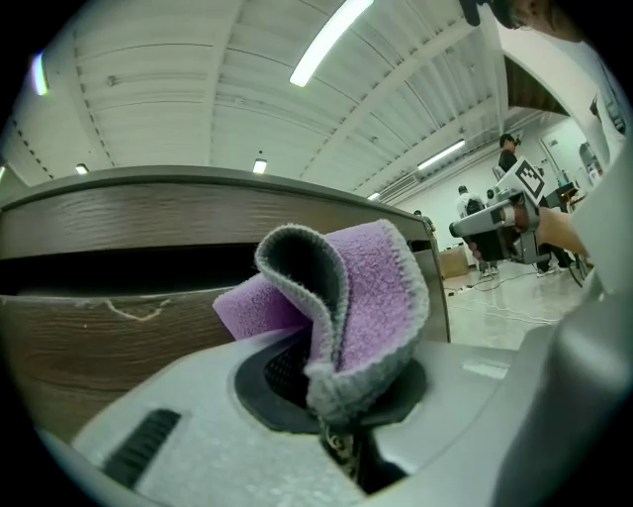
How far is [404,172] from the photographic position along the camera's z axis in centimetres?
353.9

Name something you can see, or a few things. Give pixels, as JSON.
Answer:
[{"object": "cloth", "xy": [360, 296]}]

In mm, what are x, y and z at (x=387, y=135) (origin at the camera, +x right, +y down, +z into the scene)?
(1256, -2190, 2302)

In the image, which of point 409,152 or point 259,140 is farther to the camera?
point 409,152

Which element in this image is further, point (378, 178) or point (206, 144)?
point (378, 178)

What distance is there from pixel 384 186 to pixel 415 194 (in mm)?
1056

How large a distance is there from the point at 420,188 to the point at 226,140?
4.78 m

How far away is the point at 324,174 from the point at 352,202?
11.647ft

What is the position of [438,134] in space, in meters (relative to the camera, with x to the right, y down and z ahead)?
(2.405, -2.376, 2.115)

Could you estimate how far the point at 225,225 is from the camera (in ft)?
0.31

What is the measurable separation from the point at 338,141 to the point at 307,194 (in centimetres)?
271.6

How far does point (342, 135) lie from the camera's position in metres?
2.08

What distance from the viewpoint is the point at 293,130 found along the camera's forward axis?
78.13 inches

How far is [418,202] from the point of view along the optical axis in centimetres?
401.0

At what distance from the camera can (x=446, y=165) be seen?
123.42 inches

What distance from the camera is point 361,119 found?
1802mm

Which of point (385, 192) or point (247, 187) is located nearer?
point (247, 187)

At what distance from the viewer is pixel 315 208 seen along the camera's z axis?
0.476ft
